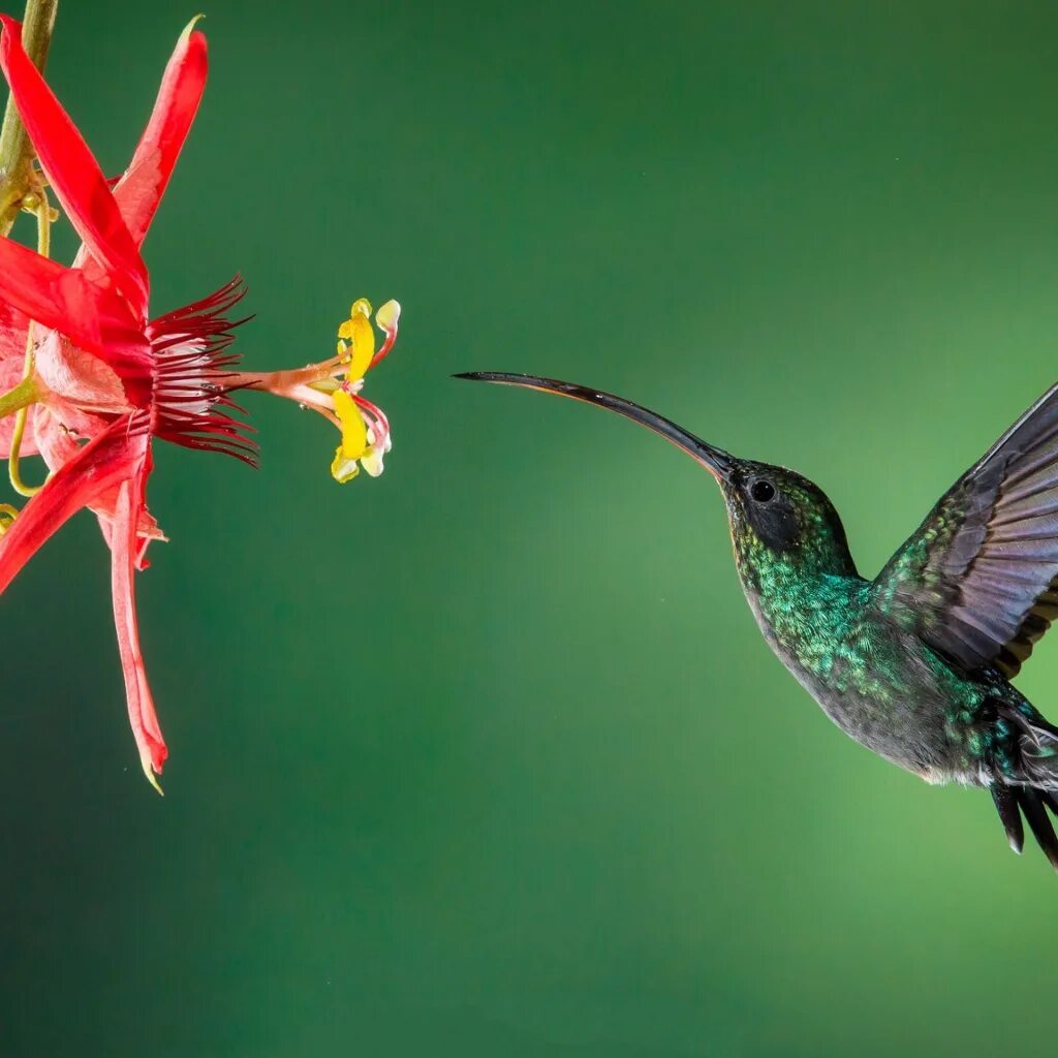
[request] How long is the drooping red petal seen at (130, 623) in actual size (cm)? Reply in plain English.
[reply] From one end to the other, the drooping red petal seen at (130, 623) is roughly 4.7 centimeters.
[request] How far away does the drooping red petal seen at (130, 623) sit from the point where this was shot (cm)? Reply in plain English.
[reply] Measured from the camera, the drooping red petal seen at (130, 623) is 25.9 centimeters away.
